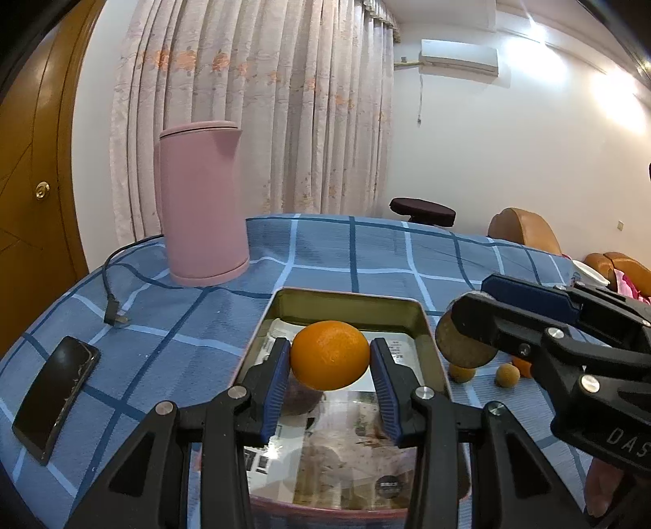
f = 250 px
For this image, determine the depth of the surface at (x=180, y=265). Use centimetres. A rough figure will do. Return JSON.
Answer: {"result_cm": 32}
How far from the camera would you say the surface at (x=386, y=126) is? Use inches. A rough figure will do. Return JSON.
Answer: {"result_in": 84}
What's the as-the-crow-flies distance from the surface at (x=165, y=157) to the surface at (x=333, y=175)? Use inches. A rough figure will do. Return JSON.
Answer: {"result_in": 64}
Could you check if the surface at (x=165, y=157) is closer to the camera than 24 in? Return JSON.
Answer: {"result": true}
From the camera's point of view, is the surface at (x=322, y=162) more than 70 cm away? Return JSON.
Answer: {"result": true}
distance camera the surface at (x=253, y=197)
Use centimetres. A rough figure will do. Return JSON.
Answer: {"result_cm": 119}
